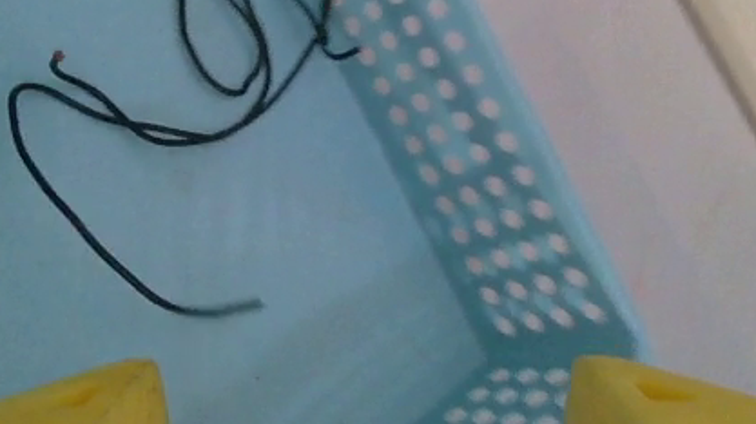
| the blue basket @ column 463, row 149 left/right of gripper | right |
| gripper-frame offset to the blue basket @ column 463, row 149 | 1.6 inches to the right / 2.5 inches down / 7.6 inches forward |
